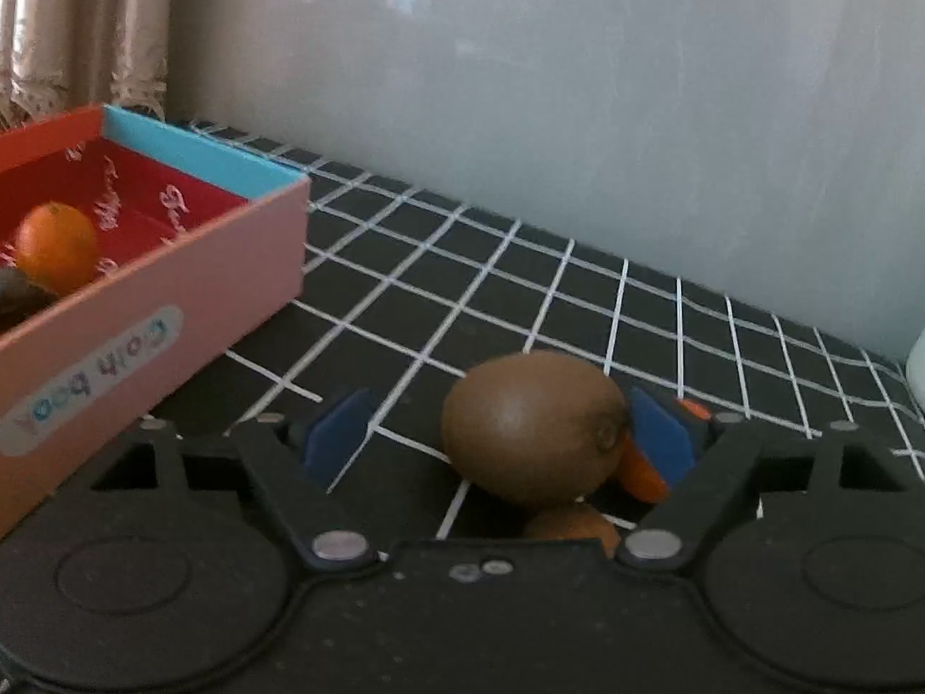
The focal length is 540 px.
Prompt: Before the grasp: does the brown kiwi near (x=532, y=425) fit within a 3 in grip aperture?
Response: yep

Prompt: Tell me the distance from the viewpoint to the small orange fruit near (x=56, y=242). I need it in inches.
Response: Estimated at 6.3 in.

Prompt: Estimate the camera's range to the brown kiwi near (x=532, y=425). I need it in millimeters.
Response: It's about 144 mm away.

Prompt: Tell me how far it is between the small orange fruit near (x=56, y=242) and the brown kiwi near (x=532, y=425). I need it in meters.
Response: About 0.197 m apart.

